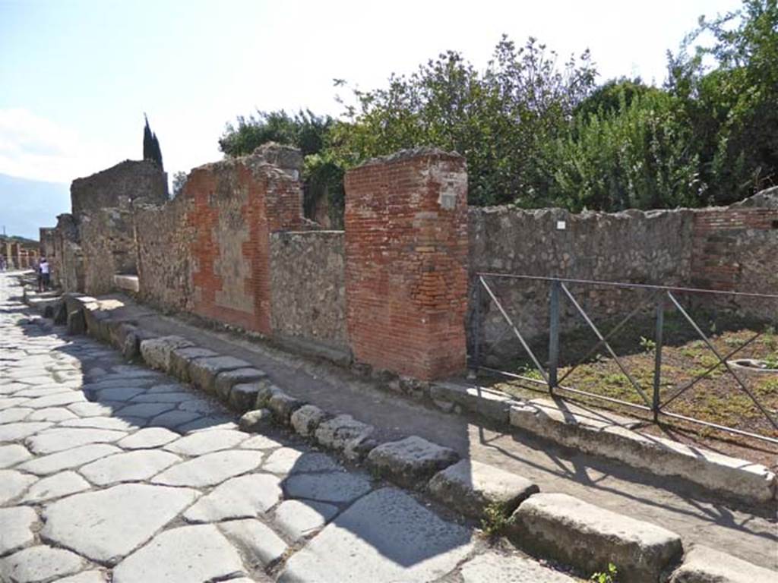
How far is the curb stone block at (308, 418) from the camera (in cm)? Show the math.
Edge pixels: (316, 406), (295, 432)
True size ≈ 28.8 cm
Size in the image = √((316 - 295)² + (432 - 406)²) = 33 px
Focal length ≈ 530 px
Distance from the camera = focal length × true size / size in the image = 530 × 28.8 / 33 = 462.5 cm
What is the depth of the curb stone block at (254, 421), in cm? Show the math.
Edge pixels: (238, 424), (273, 418)
True size ≈ 32.1 cm
Size in the image = √((273 - 238)² + (424 - 418)²) = 36 px
Distance from the camera = focal length × true size / size in the image = 530 × 32.1 / 36 = 472.6 cm
